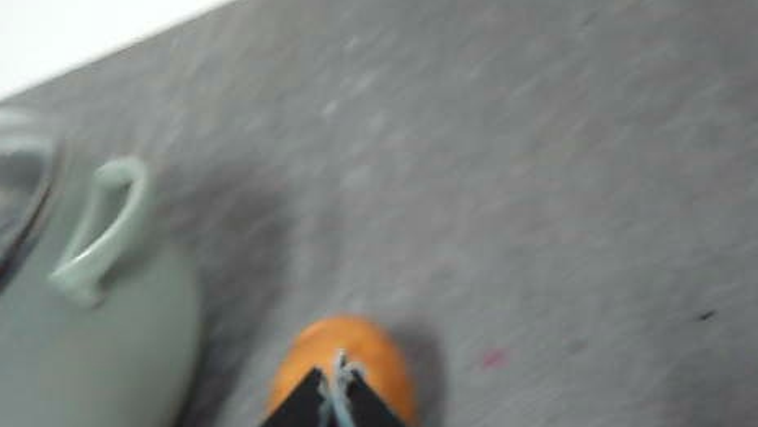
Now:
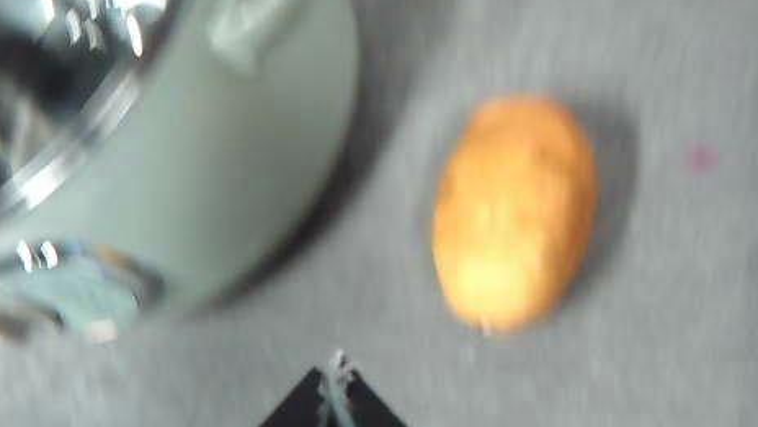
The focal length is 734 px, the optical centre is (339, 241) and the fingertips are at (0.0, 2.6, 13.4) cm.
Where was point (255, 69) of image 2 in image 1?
[94, 296]
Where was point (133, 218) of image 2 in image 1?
out of view
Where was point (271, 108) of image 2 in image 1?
[113, 342]
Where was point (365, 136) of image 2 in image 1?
[208, 389]
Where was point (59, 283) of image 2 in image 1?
out of view
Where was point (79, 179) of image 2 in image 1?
out of view
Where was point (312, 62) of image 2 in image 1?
[155, 306]
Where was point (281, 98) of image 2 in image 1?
[123, 334]
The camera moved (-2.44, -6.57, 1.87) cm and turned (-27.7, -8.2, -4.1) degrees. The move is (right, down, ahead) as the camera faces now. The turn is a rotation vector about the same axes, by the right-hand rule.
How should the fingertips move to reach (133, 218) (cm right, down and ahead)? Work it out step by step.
Same point in image 1: out of view, so can't triangulate
Estimated depth: about 28.9 cm
Right of the camera = (x - centre x) * depth / focal length = (133 - 339) * 28.9 / 734 = -8.1 cm
Down from the camera = (y - centre y) * depth / focal length = (218 - 241) * 28.9 / 734 = -0.9 cm
Offset = (right, down, depth) - fingertips = (-8.1, -0.9, 28.9) - (0.0, 2.6, 13.4) = (-8.1, -3.5, 15.5) cm
Between the fingers? no
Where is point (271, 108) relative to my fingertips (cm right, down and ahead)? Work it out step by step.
Same point in image 1: (113, 342)
Lens distortion: small
With the camera's turn undone = (113, 342) rotated by (27.7, 8.2, 4.1) degrees = (223, -35)
Disparity in y = -35 - 108 = -143 px
Pixels from centre = -35 - 241 = -276 px
Depth = (focal length * move down - pixels from centre * move ahead) / disparity = (734 * (-6.57) - (-276) * 1.87) / (-143) = (-4822.38 - (-516.12)) / (-143) = -4306.26 / (-143) = 30.1 cm
Right of the camera = (x - centre x) * depth / focal length = (271 - 339) * 30.1 / 734 = -2.8 cm
Down from the camera = (y - centre y) * depth / focal length = (108 - 241) * 30.1 / 734 = -5.5 cm
Offset = (right, down, depth) - fingertips = (-2.8, -5.5, 30.1) - (0.0, 2.6, 13.4) = (-2.8, -8.1, 16.7) cm
Between the fingers? no
